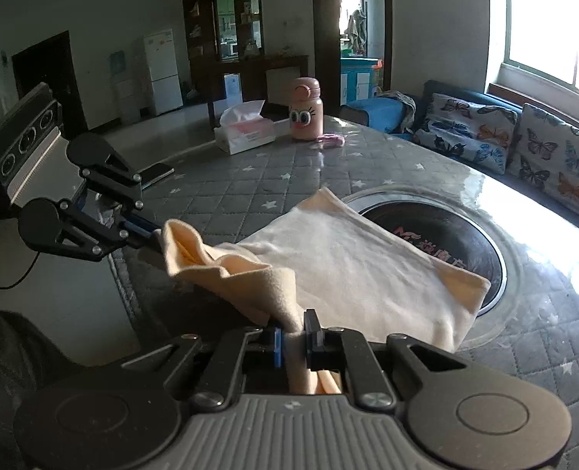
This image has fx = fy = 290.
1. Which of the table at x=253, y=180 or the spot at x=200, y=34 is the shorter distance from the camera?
The table at x=253, y=180.
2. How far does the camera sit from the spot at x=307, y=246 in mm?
Roughly 364 mm.
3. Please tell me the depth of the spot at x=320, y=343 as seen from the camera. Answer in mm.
Roughly 96 mm.
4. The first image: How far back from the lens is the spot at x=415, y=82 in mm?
Roughly 1816 mm.
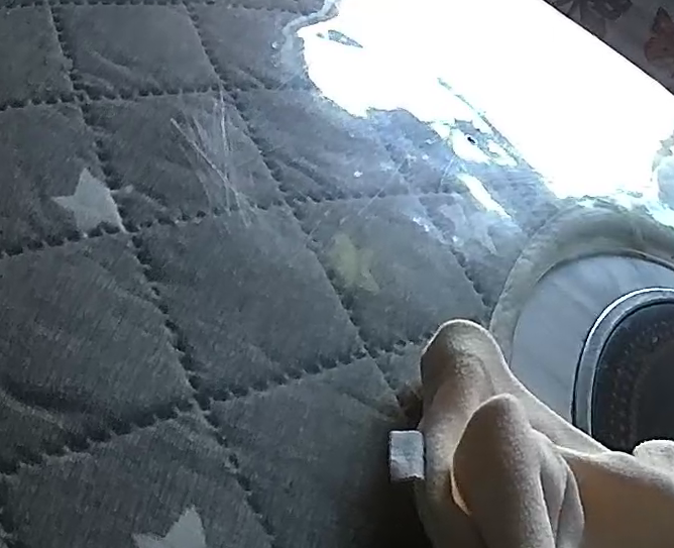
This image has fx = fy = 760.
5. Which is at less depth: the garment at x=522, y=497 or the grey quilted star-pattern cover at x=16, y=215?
The garment.
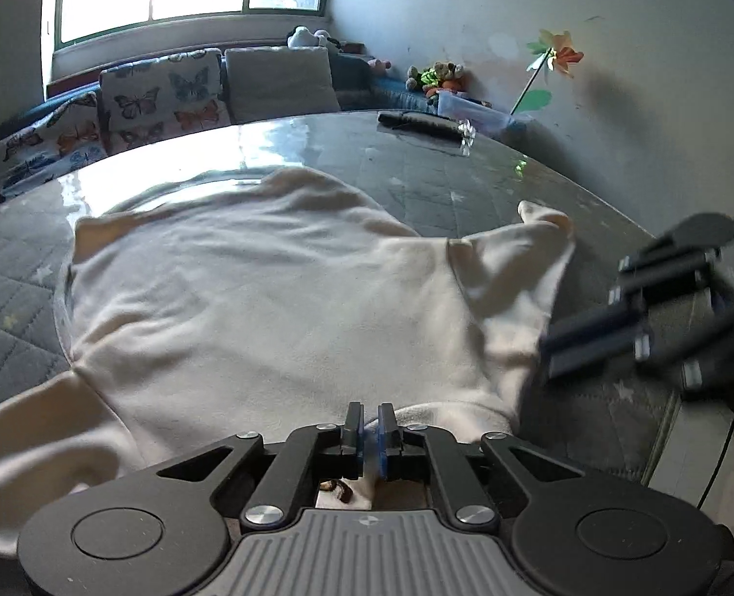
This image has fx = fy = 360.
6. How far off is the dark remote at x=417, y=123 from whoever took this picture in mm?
Roughly 629 mm.
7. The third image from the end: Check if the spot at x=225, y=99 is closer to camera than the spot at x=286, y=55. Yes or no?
No.
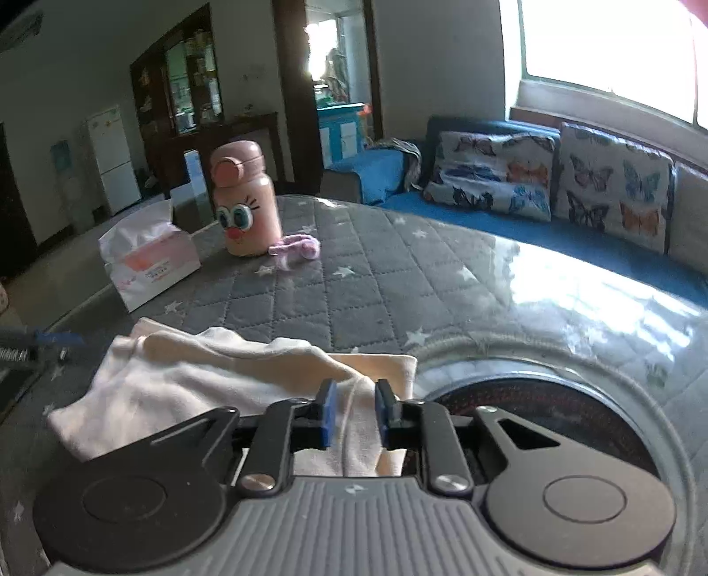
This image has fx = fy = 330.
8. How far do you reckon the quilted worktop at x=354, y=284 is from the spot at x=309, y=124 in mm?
Roughly 2541 mm.
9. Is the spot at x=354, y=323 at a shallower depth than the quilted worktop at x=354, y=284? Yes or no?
Yes.
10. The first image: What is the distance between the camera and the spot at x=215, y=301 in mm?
Roughly 305 mm.
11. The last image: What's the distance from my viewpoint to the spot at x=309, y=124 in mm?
Roughly 2397 mm.
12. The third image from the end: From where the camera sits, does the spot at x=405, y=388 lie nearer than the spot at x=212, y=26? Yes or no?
Yes.
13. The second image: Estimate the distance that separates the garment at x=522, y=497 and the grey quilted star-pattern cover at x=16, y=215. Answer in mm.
Roughly 143 mm.
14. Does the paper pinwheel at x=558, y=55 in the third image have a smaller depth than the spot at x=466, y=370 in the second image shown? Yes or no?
No.
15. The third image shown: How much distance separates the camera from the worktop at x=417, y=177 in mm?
Roughly 438 mm.
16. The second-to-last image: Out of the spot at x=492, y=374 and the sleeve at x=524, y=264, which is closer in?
The spot at x=492, y=374.
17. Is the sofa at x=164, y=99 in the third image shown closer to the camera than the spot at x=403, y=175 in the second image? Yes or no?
No.
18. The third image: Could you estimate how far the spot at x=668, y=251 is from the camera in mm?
Roughly 141 mm.
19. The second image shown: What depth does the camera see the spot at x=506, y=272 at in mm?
Roughly 261 mm.
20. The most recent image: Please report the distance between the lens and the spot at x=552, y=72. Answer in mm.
Roughly 1582 mm.
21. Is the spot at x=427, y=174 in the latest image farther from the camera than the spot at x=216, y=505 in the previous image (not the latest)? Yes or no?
Yes.
